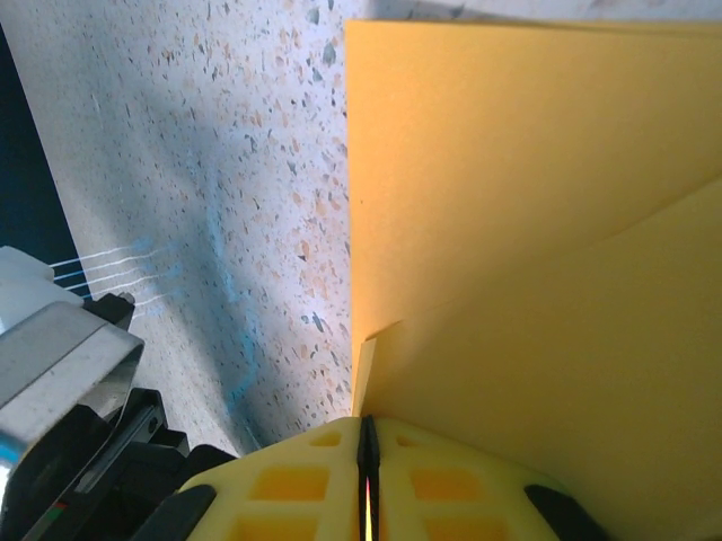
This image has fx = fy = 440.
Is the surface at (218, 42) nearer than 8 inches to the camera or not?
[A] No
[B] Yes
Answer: B
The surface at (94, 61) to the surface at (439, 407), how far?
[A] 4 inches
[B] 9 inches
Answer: B
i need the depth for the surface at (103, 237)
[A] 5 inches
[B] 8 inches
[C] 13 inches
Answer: C
